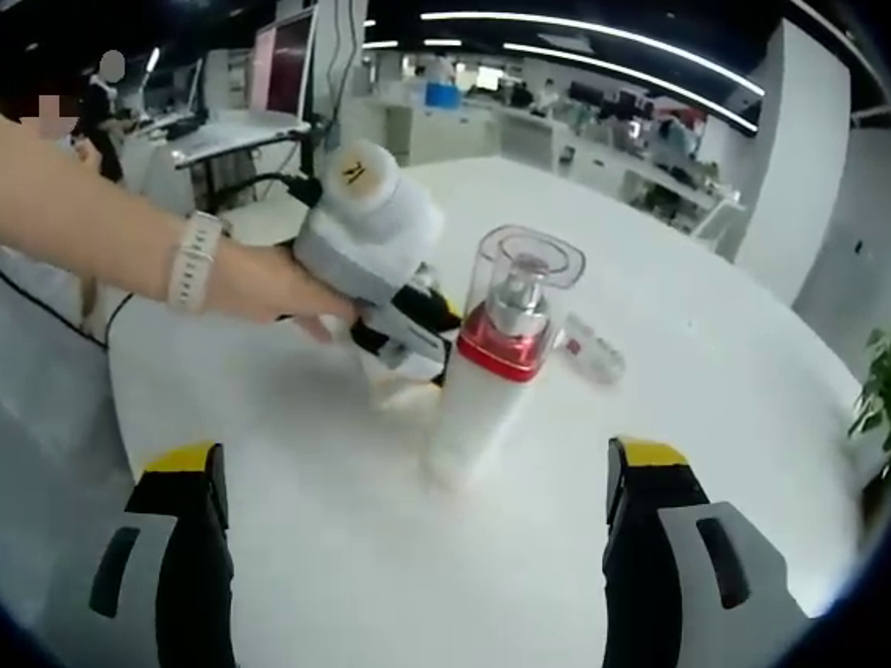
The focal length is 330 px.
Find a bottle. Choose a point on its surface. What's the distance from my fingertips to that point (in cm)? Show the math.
Where the fingertips would meet: pixel (443, 436), depth: about 12.8 cm
Bottle: pixel (526, 269), depth: about 11.1 cm
Forward = object depth - fingertip depth = 11.1 - 12.8 = -1.7 cm
Right of the fingertips: about 2.7 cm
Down from the fingertips: about -6.7 cm
Distance = sqrt(forward^2 + right^2 + down^2) = sqrt((-1.7)^2 + 2.7^2 + (-6.7)^2) = 7.4 cm
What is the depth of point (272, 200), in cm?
57.1
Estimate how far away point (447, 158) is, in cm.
264.0
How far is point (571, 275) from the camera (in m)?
0.106
